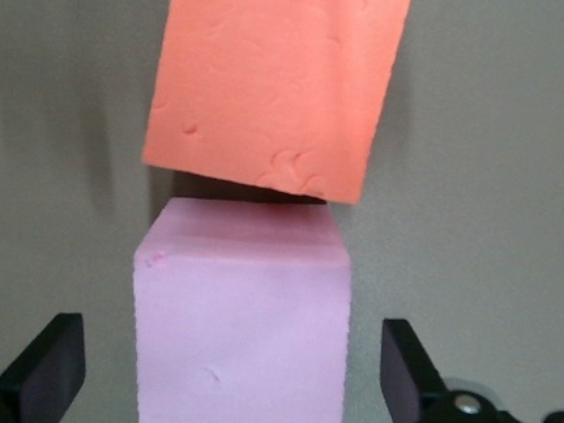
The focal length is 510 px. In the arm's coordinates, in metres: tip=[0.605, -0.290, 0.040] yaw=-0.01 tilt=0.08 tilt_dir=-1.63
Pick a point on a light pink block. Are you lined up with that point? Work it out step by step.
Light pink block: at (242, 283)
Spot straight below the gripper: (233, 344)
Offset right in the image ≈ 0.005 m
Offset up in the image ≈ 0.029 m
Image right, in the arm's axes = (cos(yaw), sin(yaw)) = (cos(-0.01), sin(-0.01)) = (1.000, -0.010)
Image up, in the arm's axes = (-sin(yaw), cos(yaw)) = (0.010, 1.000)
Move = offset right × image right + offset up × image up = 0.005 × (1.000, -0.010) + 0.029 × (0.010, 1.000) = (0.005, 0.029) m
Target = tip + move = (0.605, -0.290) + (0.005, 0.029) = (0.610, -0.261) m
Length of the move = √(0.005² + 0.029²) = 0.029 m
Lined up (within 0.02 m)? 0.029 ≥ 0.02, so no
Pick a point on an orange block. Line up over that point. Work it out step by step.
Orange block: at (277, 59)
Spot straight below the gripper: (233, 344)
Offset right in the image ≈ 0.016 m
Offset up in the image ≈ 0.091 m
Image right, in the arm's axes = (cos(yaw), sin(yaw)) = (cos(-0.01), sin(-0.01)) = (1.000, -0.010)
Image up, in the arm's axes = (-sin(yaw), cos(yaw)) = (0.010, 1.000)
Move = offset right × image right + offset up × image up = 0.016 × (1.000, -0.010) + 0.091 × (0.010, 1.000) = (0.017, 0.091) m
Target = tip + move = (0.605, -0.290) + (0.017, 0.091) = (0.622, -0.199) m
Length of the move = √(0.017² + 0.091²) = 0.093 m
Lined up already (within 0.02 m)? 0.093 ≥ 0.02, so no
